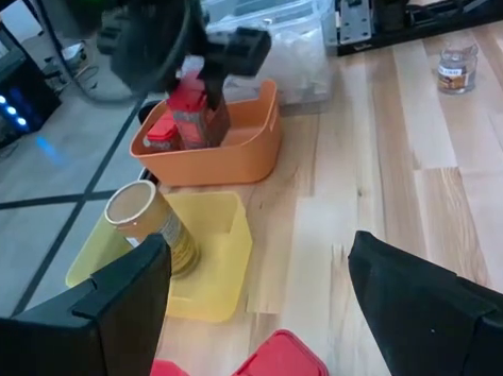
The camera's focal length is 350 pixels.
Wrist-cam up/down from the tool axis toward the lid at [284, 359] = down
forward gap from fingertips along the gripper's axis to the lid at [284, 359] = 8.1 centimeters
the orange tray at [235, 163] distance along gripper axis = 32.9 centimeters
the lid at [284, 359] lateral side vs the fingertips = right
